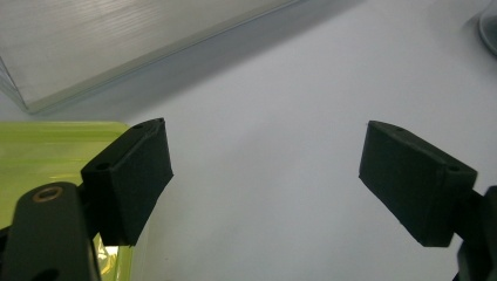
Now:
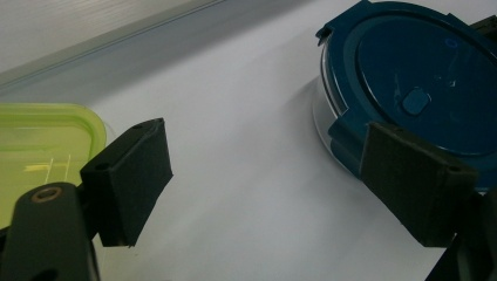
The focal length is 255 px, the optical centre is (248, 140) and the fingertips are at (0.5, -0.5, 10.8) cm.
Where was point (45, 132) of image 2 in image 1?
[88, 146]
